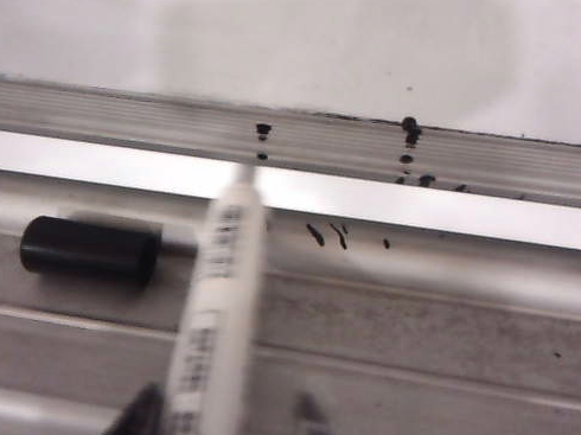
Seen from the camera, the black cap at pixel (88, 251) lies at a depth of 14.4 cm.
The estimated depth of the whiteboard tray at pixel (458, 302) from the camera is 14.7 cm.
In this image, the depth of the spot at pixel (375, 229) is roughly 15.3 cm.
From where the picture was taken, the spot at pixel (329, 236) is about 15.2 cm away.
Between the spot at pixel (265, 23) and the spot at pixel (521, 234), the lens is nearest to the spot at pixel (265, 23).
